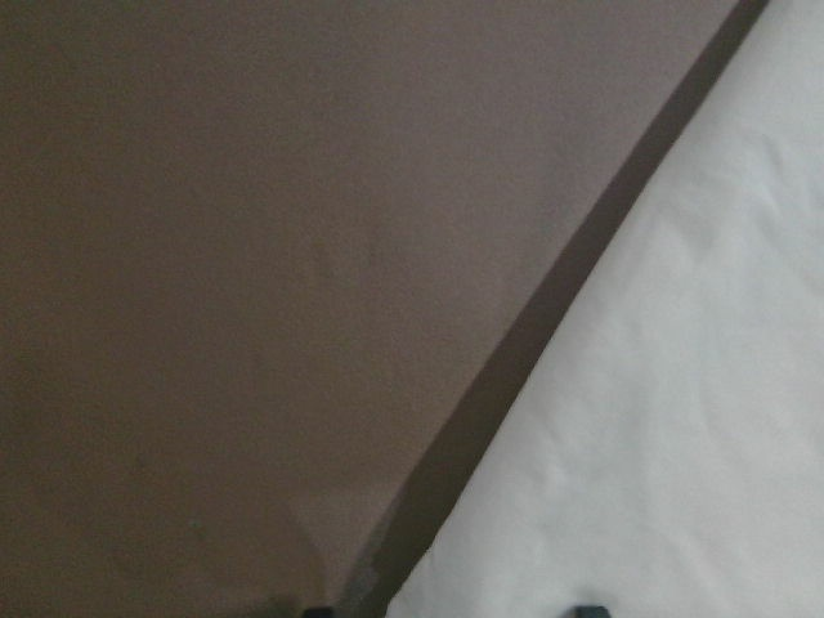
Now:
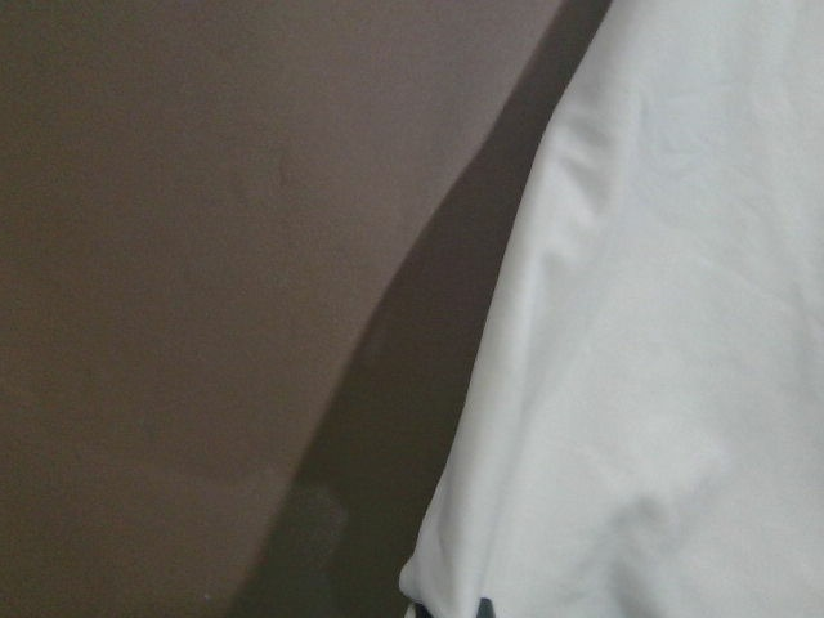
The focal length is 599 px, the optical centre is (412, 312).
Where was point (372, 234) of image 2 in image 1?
[466, 324]
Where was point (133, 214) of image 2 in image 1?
[204, 287]
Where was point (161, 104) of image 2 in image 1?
[245, 168]
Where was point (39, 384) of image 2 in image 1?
[83, 471]
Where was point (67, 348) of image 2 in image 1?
[118, 432]
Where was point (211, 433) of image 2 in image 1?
[268, 540]
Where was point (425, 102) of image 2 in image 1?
[536, 178]
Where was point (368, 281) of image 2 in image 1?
[458, 376]
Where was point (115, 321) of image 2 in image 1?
[173, 405]
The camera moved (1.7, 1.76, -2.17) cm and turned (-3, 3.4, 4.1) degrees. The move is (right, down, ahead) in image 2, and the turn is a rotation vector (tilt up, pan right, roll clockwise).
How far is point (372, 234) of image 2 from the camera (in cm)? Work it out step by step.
In image 1: (466, 324)
Lens distortion: small
Without the rotation = (466, 324) rotated by (3, -3.4, -4.1) degrees = (430, 290)
Disparity in x = 430 - 372 = 58 px
Pixels from centre = 430 - 412 = 18 px
Depth = (focal length * move right - pixels from centre * move ahead) / disparity = (599 * 1.7 - 18 * (-2.17)) / 58 = (1018.3 - (-39.06)) / 58 = 1057.36 / 58 = 18.2 cm
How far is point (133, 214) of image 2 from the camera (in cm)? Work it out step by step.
In image 1: (204, 287)
Lens distortion: small
Without the rotation = (204, 287) rotated by (3, -3.4, -4.1) degrees = (160, 271)
Disparity in y = 271 - 214 = 57 px
Pixels from centre = 271 - 312 = -41 px
Depth = (focal length * move down - pixels from centre * move ahead) / disparity = (599 * 1.76 - (-41) * (-2.17)) / 57 = (1054.24 - 88.97) / 57 = 965.27 / 57 = 16.9 cm
